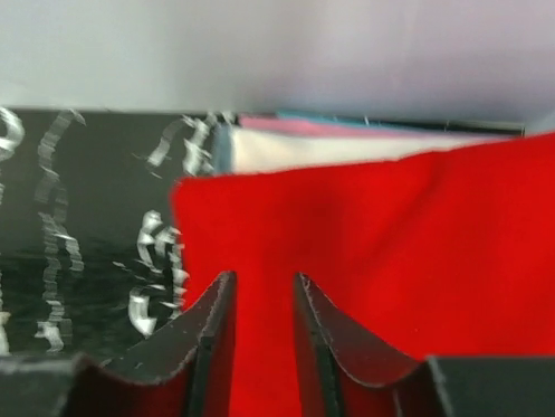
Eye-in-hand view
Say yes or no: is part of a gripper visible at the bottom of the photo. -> Yes, it is.
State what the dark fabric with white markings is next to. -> The dark fabric with white markings is next to the red fabric.
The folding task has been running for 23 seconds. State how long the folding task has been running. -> The folding task has been running for 23 seconds.
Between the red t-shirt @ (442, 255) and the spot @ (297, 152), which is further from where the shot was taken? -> The spot @ (297, 152).
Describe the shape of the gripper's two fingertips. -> The gripper's fingertips are narrow and taper toward their upper ends.
